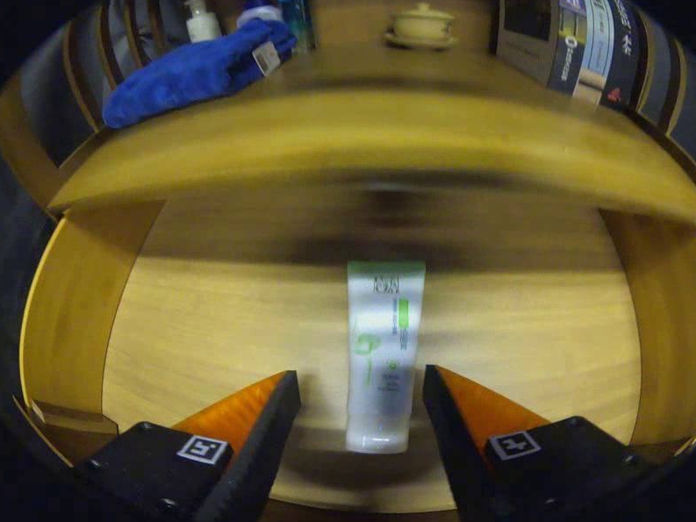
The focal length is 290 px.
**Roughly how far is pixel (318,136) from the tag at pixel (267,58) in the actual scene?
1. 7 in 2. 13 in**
1

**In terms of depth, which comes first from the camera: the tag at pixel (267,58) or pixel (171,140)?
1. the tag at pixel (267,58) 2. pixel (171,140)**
2

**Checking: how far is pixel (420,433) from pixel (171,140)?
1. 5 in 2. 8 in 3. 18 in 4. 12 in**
4

